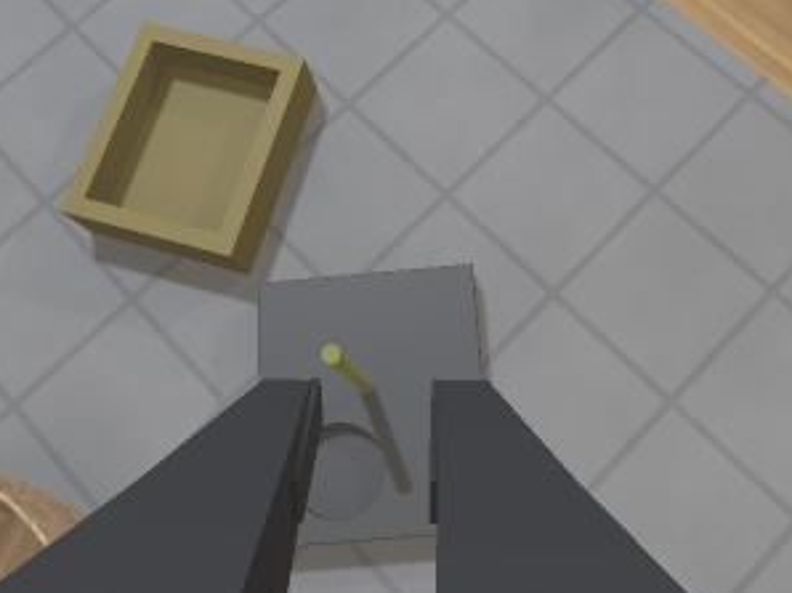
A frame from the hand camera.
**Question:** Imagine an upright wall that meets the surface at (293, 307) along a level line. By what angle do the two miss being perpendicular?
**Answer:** around 0°

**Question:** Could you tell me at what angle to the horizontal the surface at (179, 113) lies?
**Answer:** around 0°

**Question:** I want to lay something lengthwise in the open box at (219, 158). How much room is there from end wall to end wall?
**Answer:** around 6.3 centimetres

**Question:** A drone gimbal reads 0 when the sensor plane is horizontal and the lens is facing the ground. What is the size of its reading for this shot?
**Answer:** around 16°

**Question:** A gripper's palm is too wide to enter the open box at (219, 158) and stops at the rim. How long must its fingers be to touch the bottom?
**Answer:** around 1.7 centimetres

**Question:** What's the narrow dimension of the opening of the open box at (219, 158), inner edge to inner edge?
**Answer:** around 5.0 centimetres

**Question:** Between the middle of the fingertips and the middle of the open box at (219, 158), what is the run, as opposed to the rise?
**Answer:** around 14.4 centimetres

